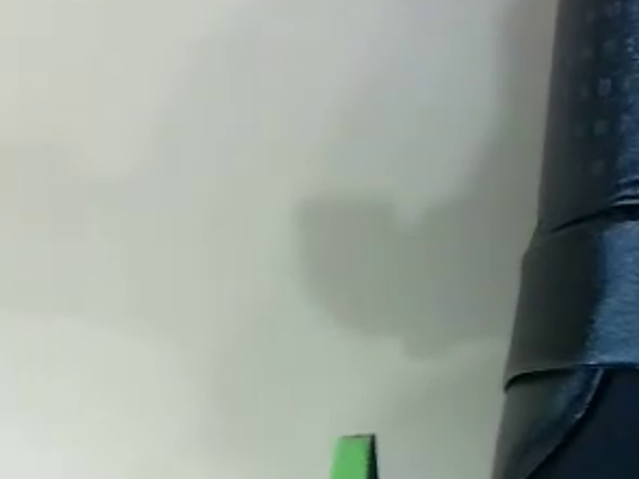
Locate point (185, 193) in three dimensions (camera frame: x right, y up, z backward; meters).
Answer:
(-0.035, 0.012, -0.200)

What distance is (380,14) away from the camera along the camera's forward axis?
0.170m

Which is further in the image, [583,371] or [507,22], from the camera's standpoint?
[507,22]

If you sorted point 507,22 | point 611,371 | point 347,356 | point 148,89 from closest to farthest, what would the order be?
1. point 611,371
2. point 507,22
3. point 148,89
4. point 347,356

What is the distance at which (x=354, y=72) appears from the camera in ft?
0.582

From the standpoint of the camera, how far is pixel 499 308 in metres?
0.195

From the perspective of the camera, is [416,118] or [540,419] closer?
[540,419]

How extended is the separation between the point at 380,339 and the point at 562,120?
0.351 feet

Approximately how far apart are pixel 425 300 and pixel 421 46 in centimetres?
6.5

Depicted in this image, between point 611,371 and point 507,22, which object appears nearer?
point 611,371

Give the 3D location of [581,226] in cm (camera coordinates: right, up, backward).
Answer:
(3.5, 0.2, -10.0)

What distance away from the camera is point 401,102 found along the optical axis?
0.178 meters

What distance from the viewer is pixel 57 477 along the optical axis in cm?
25.7

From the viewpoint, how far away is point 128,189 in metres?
0.203

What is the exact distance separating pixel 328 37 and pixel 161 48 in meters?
0.041

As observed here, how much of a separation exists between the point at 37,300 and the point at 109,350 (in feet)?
0.086

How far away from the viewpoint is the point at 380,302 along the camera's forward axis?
201mm

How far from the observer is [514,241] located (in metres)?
0.187

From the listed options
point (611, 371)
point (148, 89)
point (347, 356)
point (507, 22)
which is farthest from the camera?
point (347, 356)

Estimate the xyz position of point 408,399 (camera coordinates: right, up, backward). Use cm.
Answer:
(2.4, -4.4, -21.2)

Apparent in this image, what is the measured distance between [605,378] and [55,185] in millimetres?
160

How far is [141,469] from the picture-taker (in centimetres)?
24.6

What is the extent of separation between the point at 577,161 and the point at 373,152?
8.3cm
